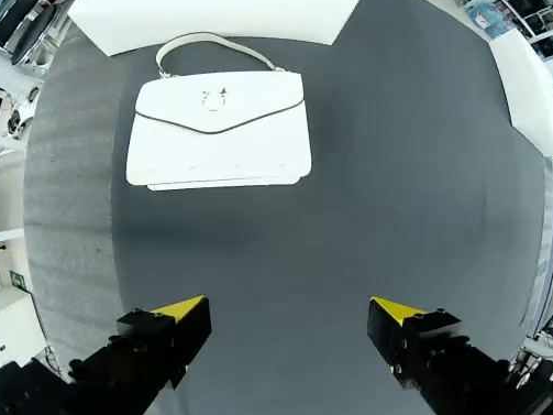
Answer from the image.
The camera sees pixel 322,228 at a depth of 30.6 centimetres.
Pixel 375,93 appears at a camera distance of 31.3 centimetres.
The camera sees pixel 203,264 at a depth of 29.0 centimetres.
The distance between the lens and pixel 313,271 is 30.6 centimetres.
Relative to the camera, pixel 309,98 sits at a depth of 30.1 centimetres.
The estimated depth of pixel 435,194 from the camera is 32.7 centimetres.
